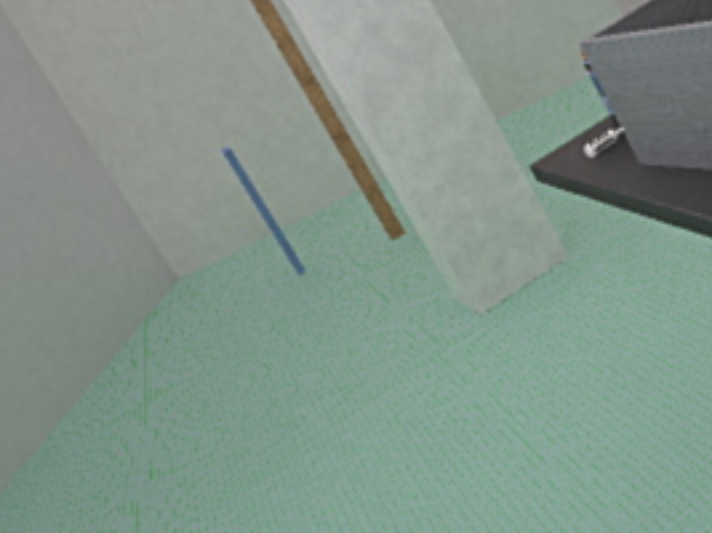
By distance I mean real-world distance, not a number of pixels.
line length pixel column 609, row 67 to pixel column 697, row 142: 0.15 m
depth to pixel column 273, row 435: 2.93 m
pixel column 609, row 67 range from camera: 1.19 m
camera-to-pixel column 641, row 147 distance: 1.24 m
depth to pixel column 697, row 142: 1.12 m
